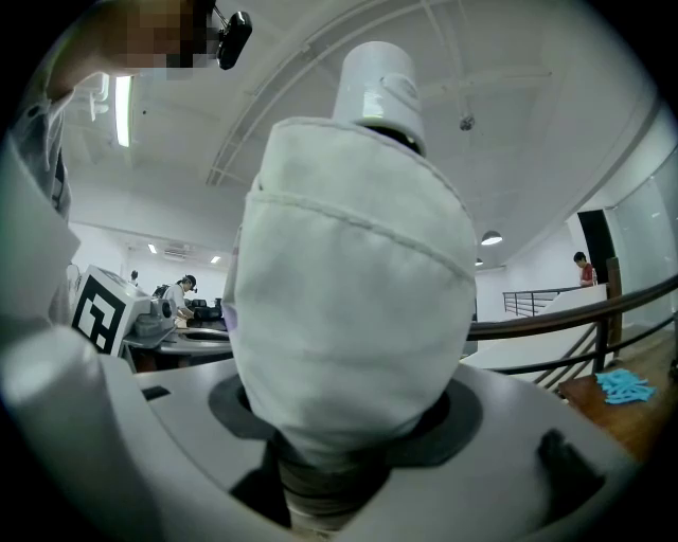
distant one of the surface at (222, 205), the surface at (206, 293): surface at (206, 293)
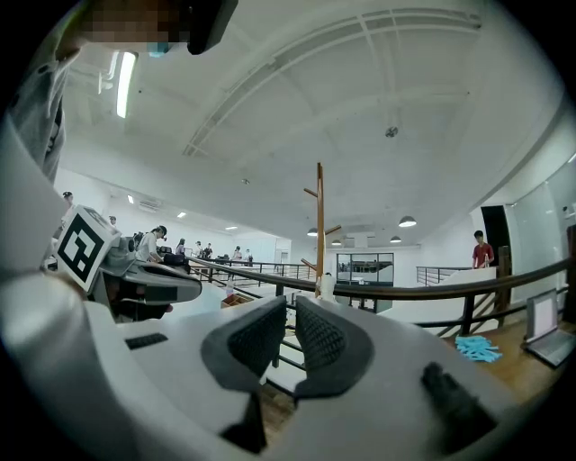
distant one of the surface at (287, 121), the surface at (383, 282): surface at (383, 282)
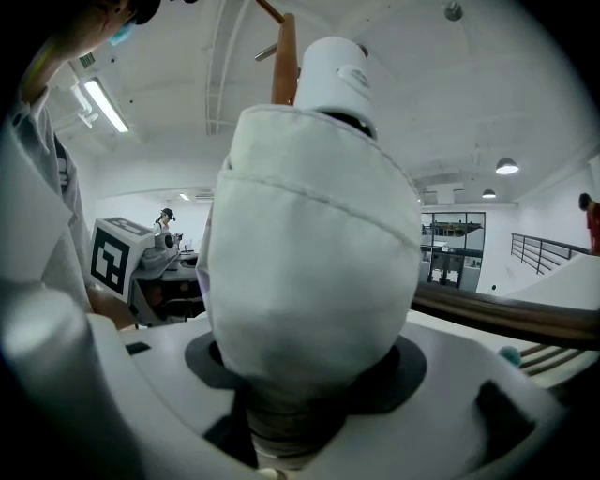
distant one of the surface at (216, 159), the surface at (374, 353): surface at (216, 159)
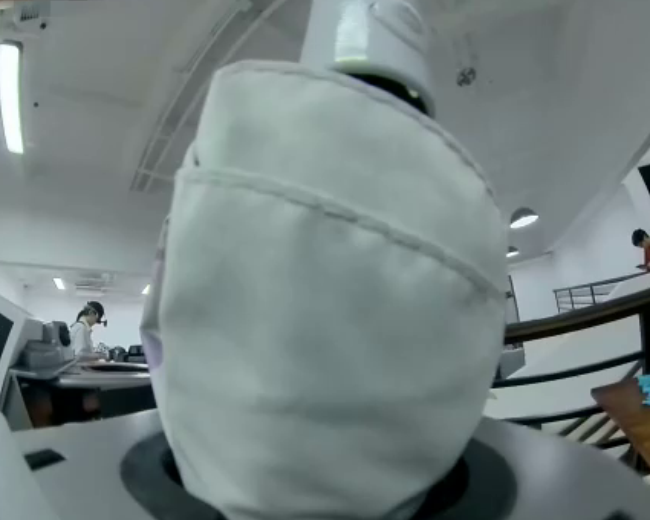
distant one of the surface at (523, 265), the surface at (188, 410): surface at (523, 265)
